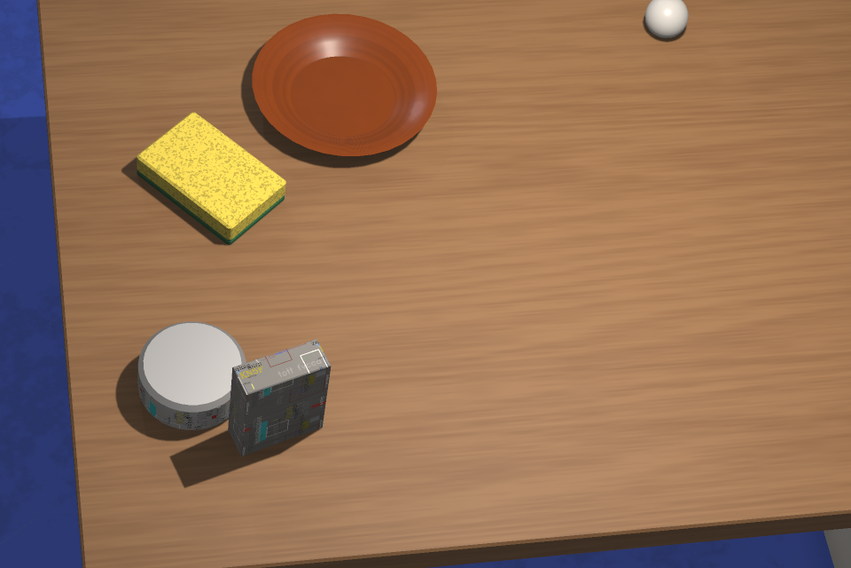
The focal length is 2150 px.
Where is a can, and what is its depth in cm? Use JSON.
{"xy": [189, 374], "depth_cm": 168.8}
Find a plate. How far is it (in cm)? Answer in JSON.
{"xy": [344, 84], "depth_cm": 191.7}
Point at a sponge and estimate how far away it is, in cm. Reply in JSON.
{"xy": [211, 177], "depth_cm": 181.3}
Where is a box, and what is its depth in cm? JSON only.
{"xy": [278, 397], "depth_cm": 164.2}
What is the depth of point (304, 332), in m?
1.765
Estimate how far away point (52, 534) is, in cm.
241.2
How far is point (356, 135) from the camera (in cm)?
188.5
